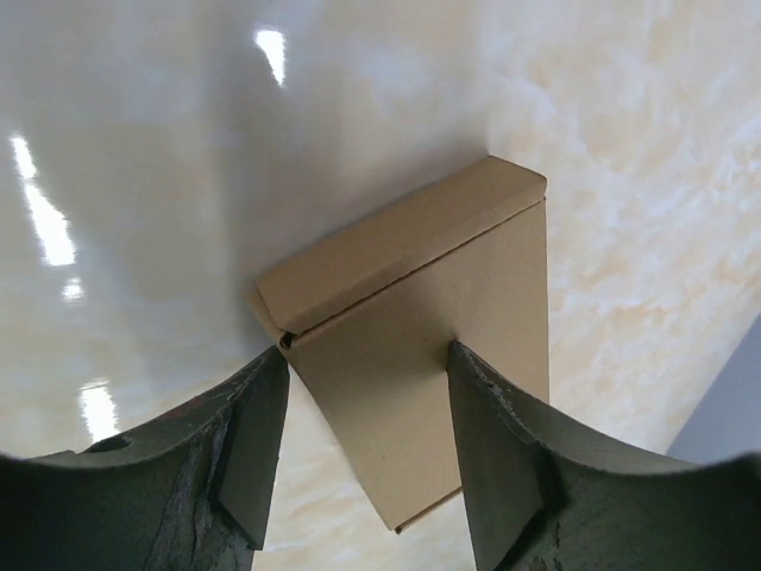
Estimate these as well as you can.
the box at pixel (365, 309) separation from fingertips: 2.9 centimeters
